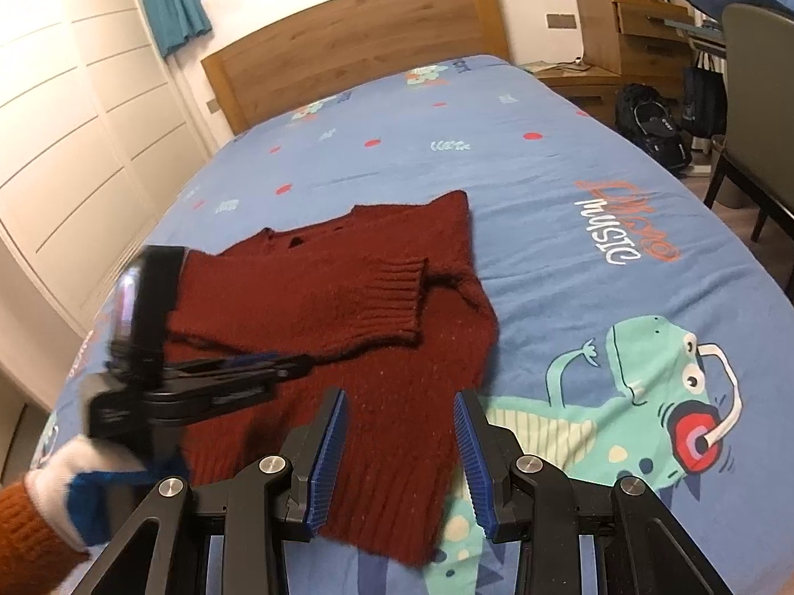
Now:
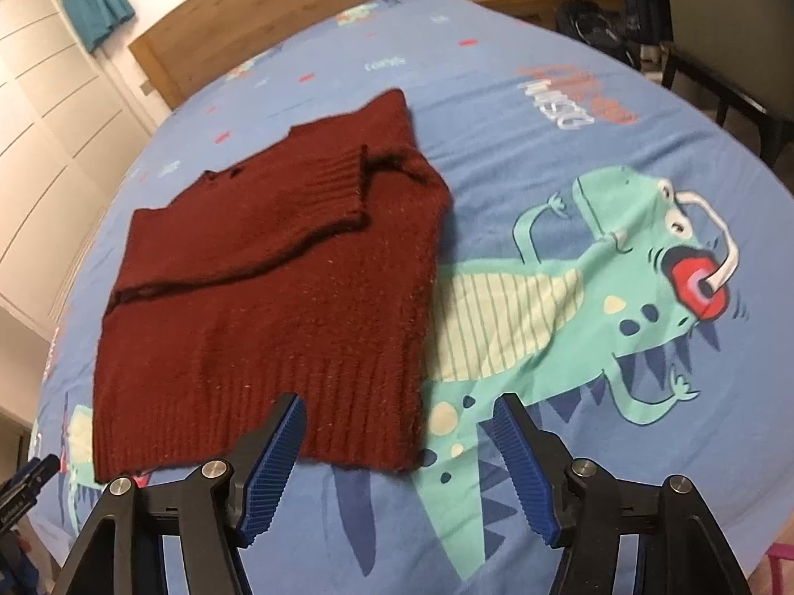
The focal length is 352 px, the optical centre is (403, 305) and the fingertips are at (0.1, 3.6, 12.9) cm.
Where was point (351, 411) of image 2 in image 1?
[383, 510]
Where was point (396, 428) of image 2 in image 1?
[419, 533]
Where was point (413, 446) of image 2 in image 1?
[430, 548]
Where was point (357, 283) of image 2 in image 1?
[403, 400]
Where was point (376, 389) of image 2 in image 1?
[407, 497]
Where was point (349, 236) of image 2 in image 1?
[401, 350]
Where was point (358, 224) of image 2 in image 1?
[411, 342]
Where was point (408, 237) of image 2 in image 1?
[455, 368]
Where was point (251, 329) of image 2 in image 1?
[299, 416]
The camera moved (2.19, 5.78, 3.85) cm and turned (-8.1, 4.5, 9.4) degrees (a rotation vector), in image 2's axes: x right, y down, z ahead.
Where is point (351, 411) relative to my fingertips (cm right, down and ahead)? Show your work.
Same point in image 1: (383, 510)
Lens distortion: too large to triangulate
Depth ≈ 22.3 cm
Right of the camera ≈ -3.4 cm
Down from the camera ≈ 7.0 cm
Offset = (right, down, depth) - fingertips = (-3.4, 7.0, 22.3) - (0.1, 3.6, 12.9) = (-3.5, 3.4, 9.4) cm
If I closed now, would that point be between the fingertips? no
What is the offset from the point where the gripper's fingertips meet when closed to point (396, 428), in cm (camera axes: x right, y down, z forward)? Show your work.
Same point in image 1: (419, 533)
Lens distortion: too large to triangulate
Depth ≈ 19.8 cm
Right of the camera ≈ -0.4 cm
Down from the camera ≈ 7.2 cm
Offset = (right, down, depth) - fingertips = (-0.4, 7.2, 19.8) - (0.1, 3.6, 12.9) = (-0.5, 3.6, 6.9) cm
If I closed now, would that point be between the fingertips? no
